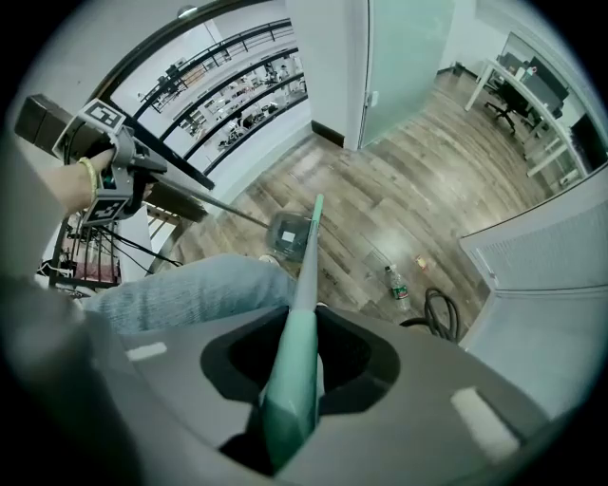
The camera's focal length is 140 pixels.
**How far is the spot at column 258, row 214 from me, looking through this camera? Say it as you would aloud.**
ninety-three centimetres

**How far is the spot at column 187, row 177 from me, looking through this camera? Say it as you would aloud.**
seventy-eight centimetres

**How far is the spot at column 344, row 192 from me, looking through this camera? Say it as you would aloud.**
eighty-five centimetres

**How far is the spot at column 260, row 233 from me, looking through this camera? Say it as you would aloud.**
eighty-nine centimetres

**How far is the spot at column 291, row 161 from me, looking through this camera? Say it as you would aloud.**
ninety-eight centimetres

**How far is the spot at column 388, row 190 from me, looking through this camera? Say it as you would aloud.**
eighty-one centimetres

**The spot at column 388, row 190 to the spot at column 258, row 214, how far? Say it as you would aloud.**
eighty-five centimetres

**Depth of the spot at column 288, row 176 from the viewer? Say it as you would aloud.**
ninety-six centimetres

